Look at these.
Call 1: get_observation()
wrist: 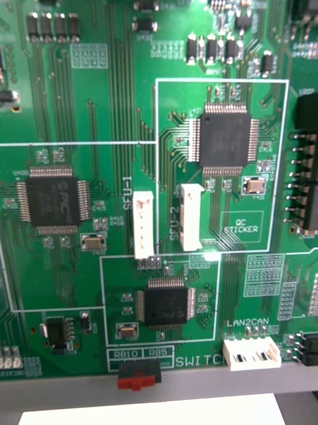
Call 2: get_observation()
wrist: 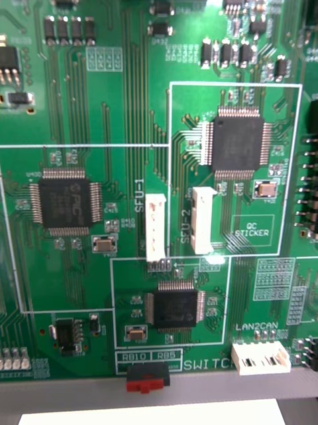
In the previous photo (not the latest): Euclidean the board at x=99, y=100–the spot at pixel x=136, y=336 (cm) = 5
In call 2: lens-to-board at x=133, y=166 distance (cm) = 5
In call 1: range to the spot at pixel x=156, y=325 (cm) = 6
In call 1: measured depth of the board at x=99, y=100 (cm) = 5
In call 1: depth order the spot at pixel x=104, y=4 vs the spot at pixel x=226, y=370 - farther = spot at pixel x=226, y=370
